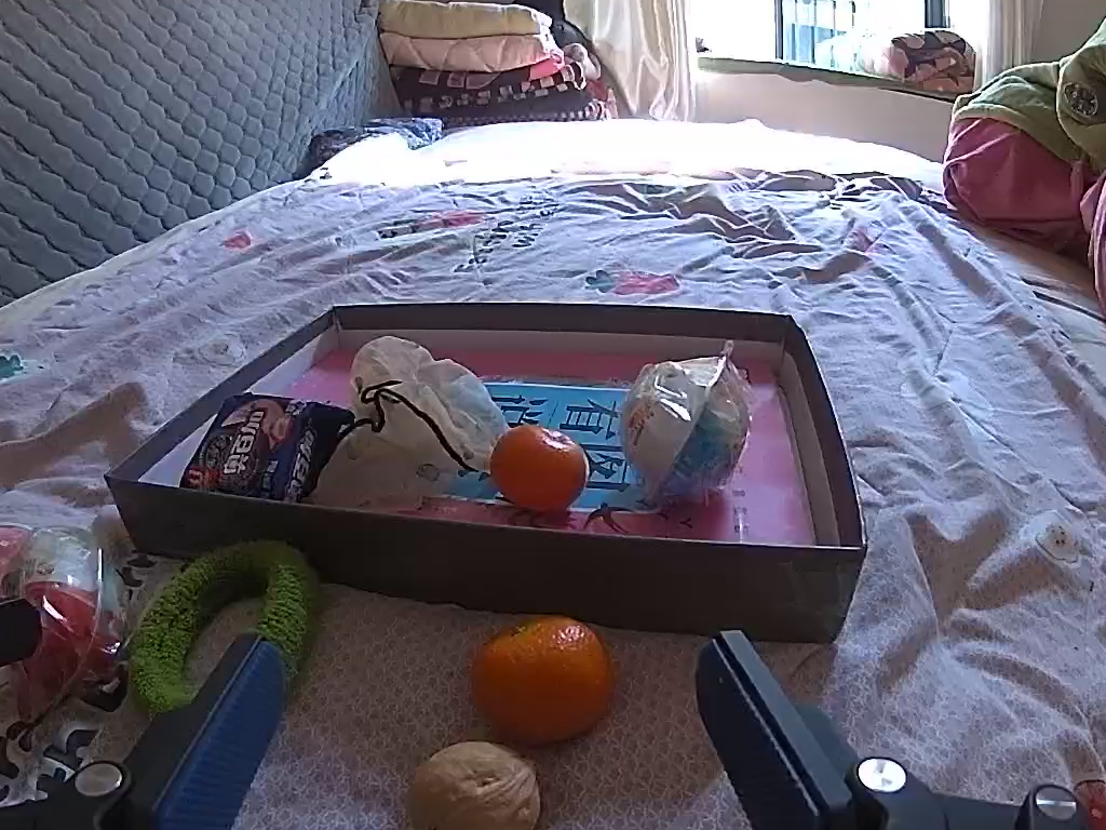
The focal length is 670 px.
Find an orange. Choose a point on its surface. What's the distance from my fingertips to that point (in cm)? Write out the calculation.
Where the fingertips would meet: at (499, 649), depth ≈ 12.9 cm
Orange: at (540, 678), depth ≈ 17.0 cm
Ahead = object depth - fingertip depth = 17.0 - 12.9 = 4.1 cm
Right of the fingertips ≈ 1.1 cm
Down from the fingertips ≈ 2.0 cm
Straight-line distance = sqrt(ahead^2 + right^2 + down^2) = sqrt(4.1^2 + 1.1^2 + 2.0^2) = 4.7 cm
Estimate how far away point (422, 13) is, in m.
1.631
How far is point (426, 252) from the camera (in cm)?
59.2
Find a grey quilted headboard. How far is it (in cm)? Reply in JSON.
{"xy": [24, 125], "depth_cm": 64.1}
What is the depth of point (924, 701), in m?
0.166
